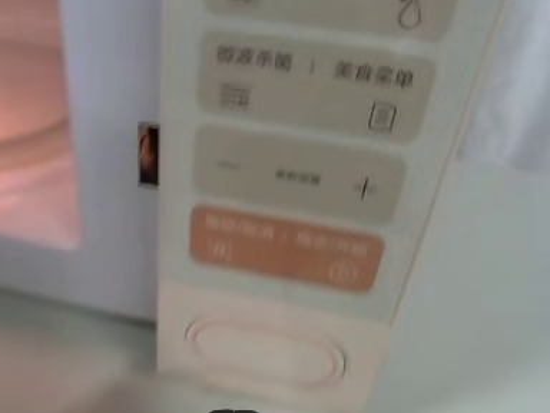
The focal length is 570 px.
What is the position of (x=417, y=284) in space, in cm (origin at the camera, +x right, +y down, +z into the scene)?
(7.6, 4.2, 31.4)

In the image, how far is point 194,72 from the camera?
0.149m

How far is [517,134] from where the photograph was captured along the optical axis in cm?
51.6

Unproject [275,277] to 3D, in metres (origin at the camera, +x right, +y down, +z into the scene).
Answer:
(0.000, 0.023, 0.182)

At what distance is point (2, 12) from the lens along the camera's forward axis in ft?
1.438

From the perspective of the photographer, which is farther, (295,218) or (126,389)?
(126,389)

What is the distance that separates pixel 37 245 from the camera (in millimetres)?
226

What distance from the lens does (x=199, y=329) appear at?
0.200 metres

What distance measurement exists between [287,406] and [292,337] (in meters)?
0.054

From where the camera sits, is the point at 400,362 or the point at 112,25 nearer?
the point at 112,25

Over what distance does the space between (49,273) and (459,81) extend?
177 millimetres

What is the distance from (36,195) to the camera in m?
0.253

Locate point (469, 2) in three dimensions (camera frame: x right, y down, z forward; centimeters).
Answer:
(4.3, -4.5, 13.4)

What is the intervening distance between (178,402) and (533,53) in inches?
16.06

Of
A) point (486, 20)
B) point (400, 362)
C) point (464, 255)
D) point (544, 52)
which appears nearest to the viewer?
point (486, 20)

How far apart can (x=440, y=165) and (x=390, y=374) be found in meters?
0.134

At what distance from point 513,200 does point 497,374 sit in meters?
0.171

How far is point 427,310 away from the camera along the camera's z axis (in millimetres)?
298

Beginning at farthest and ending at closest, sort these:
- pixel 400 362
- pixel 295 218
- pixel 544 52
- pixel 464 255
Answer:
pixel 544 52
pixel 464 255
pixel 400 362
pixel 295 218

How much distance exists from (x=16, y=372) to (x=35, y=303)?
4.1 centimetres

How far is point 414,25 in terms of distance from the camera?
0.137 meters

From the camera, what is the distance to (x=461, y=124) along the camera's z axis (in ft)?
0.490

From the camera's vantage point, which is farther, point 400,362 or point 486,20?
point 400,362
